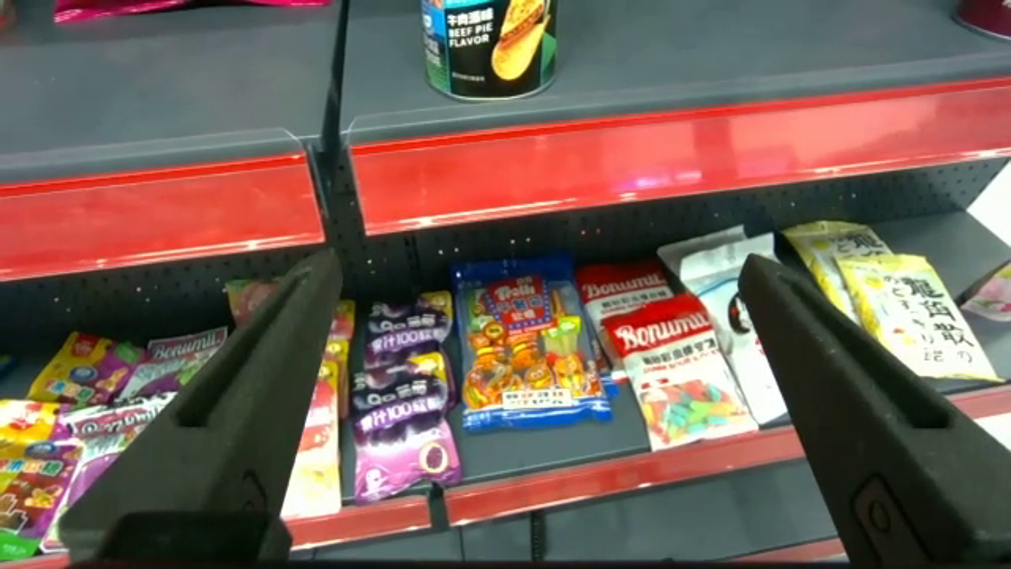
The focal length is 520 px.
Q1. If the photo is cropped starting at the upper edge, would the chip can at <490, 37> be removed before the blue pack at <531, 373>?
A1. Yes.

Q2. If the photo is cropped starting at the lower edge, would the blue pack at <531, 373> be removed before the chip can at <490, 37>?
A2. Yes.

